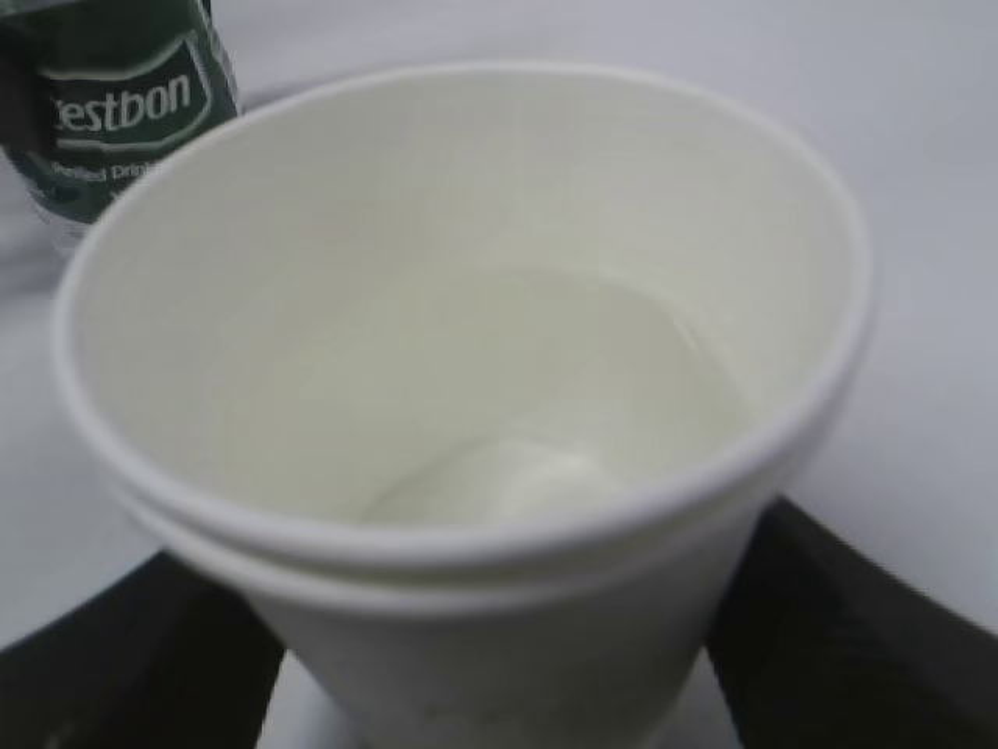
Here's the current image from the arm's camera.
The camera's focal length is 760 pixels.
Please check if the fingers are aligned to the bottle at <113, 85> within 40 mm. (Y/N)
N
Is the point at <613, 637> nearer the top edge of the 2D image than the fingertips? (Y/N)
N.
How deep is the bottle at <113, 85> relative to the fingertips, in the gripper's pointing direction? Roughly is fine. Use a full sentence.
The forward offset of the bottle at <113, 85> from the gripper's fingertips along the tool axis is 4 cm.
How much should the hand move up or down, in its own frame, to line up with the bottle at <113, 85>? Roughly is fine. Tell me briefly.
The gripper should go 6 cm up.
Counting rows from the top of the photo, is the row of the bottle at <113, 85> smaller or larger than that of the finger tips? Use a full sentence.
The row number is smaller for the bottle at <113, 85>.
